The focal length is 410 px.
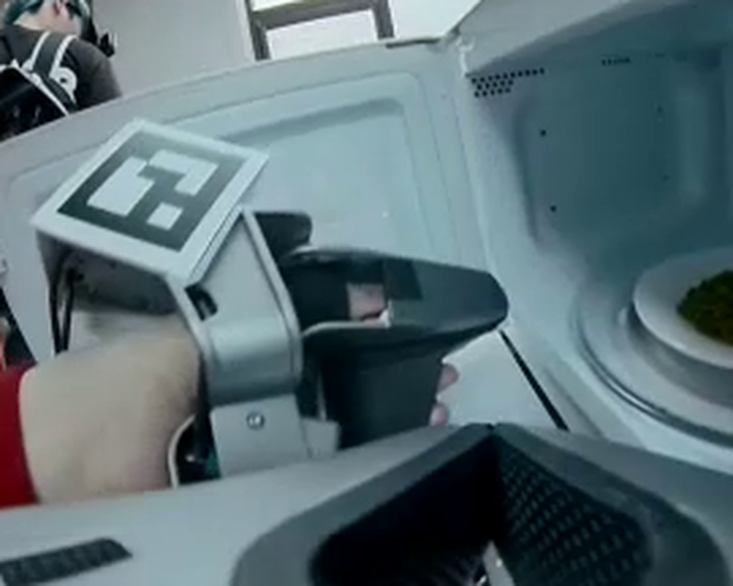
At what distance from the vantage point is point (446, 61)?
0.209 metres

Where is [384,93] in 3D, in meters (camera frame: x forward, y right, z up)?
(0.215, 0.006, 0.112)

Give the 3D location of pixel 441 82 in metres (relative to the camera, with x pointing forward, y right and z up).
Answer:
(0.215, 0.039, 0.122)

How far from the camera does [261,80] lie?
206 millimetres

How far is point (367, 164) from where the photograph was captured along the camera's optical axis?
231 mm

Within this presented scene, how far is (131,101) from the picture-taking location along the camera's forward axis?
0.656ft

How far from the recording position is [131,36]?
6.585 feet

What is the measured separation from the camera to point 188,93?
0.204 metres

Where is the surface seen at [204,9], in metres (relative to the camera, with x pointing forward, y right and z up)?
(1.951, -0.983, 1.482)

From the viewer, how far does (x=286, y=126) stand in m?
0.219

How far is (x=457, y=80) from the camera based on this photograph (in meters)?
0.214

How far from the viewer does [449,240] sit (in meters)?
0.251

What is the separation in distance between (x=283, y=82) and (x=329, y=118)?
3.2 cm
